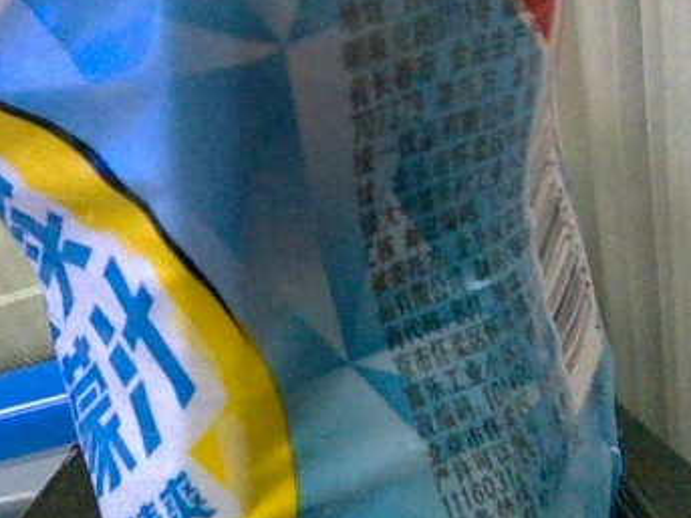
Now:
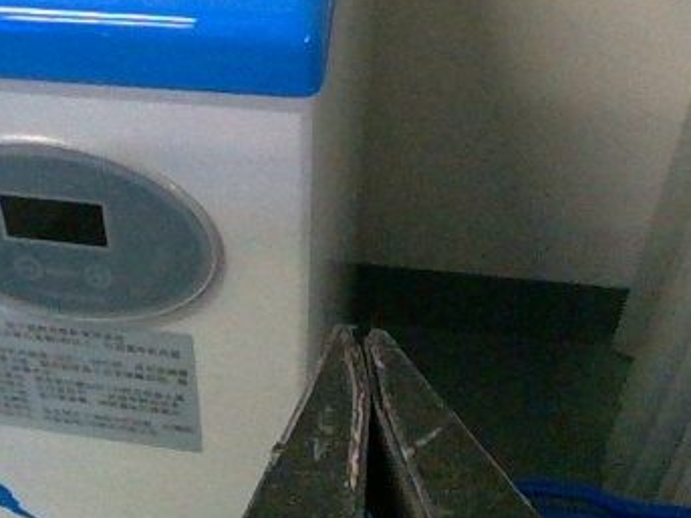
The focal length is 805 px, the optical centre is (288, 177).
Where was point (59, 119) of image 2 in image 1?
[18, 481]
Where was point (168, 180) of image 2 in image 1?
hidden
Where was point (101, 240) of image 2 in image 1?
out of view
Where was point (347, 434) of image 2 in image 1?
on the gripper
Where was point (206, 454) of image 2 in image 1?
out of view
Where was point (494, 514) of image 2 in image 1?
on the gripper
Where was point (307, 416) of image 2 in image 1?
on the gripper
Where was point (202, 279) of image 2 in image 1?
out of view
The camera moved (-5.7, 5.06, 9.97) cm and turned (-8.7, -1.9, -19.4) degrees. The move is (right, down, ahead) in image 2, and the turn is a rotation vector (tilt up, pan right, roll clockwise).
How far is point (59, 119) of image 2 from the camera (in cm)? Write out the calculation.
Same point in image 1: (18, 481)
Lens distortion: small
With the camera's turn undone = (18, 481) rotated by (8.7, 1.9, 19.4) degrees = (-6, 252)
Shift in y = 252 - 119 = 133 px
Pixels from centre = 252 - 177 = 75 px
Depth = (focal length * move down - pixels from centre * move ahead) / shift = (805 * 5.06 - 75 * 9.97) / 133 = (4073.3 - 747.75) / 133 = 3325.55 / 133 = 25.0 cm
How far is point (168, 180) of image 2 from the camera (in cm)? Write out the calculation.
Same point in image 1: hidden, so can't triangulate
Depth by eye ~ 25.3 cm
